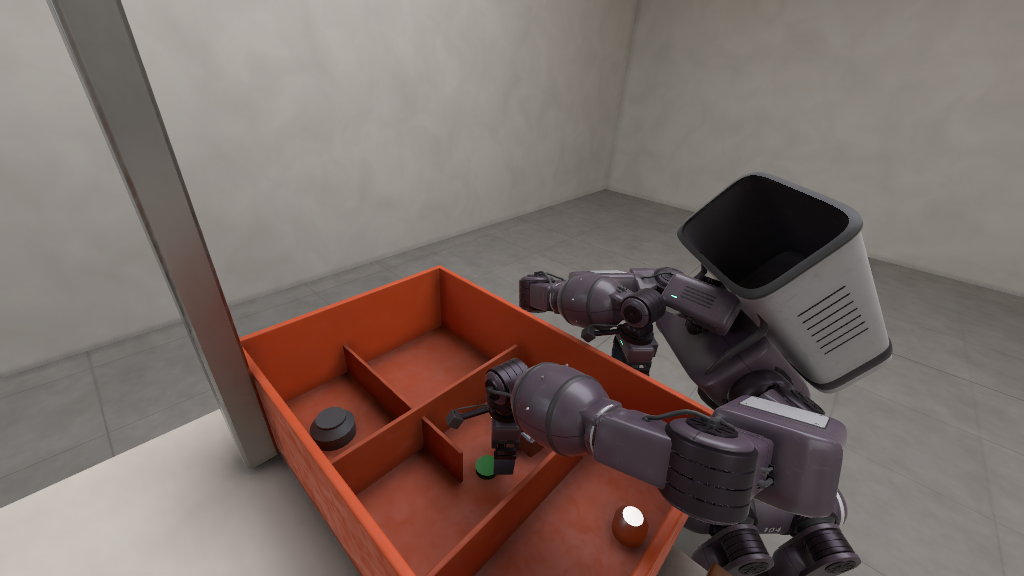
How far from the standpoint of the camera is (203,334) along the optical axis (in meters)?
0.643

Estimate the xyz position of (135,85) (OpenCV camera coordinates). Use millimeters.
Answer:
(-461, -248, 486)

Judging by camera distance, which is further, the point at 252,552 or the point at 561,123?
the point at 561,123

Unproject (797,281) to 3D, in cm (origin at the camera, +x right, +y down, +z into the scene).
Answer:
(48.1, -1.1, 66.9)

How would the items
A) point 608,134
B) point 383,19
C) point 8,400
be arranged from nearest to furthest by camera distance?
point 8,400 → point 383,19 → point 608,134

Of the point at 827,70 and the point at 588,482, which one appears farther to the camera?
the point at 827,70

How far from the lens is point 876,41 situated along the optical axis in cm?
358.7

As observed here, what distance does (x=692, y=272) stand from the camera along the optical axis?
3571 millimetres

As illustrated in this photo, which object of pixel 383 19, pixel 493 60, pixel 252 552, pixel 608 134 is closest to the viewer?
pixel 252 552

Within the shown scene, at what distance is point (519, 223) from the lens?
443.4cm

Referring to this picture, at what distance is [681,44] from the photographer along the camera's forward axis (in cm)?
463.7

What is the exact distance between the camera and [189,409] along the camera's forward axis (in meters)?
1.927

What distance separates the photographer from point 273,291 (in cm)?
288.9

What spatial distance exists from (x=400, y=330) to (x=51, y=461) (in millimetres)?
1790

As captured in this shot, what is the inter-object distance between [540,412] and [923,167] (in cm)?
501.2

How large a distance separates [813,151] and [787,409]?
15.604 ft

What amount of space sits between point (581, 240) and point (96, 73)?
3834mm

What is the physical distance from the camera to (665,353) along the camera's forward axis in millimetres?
2515

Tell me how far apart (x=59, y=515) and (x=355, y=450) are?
1.770 ft

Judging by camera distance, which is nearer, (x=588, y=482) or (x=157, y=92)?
(x=588, y=482)

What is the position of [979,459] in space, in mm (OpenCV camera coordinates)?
(2262, 830, 1921)

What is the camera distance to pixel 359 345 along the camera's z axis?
1038 millimetres

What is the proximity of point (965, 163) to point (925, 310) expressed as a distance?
1.447 meters
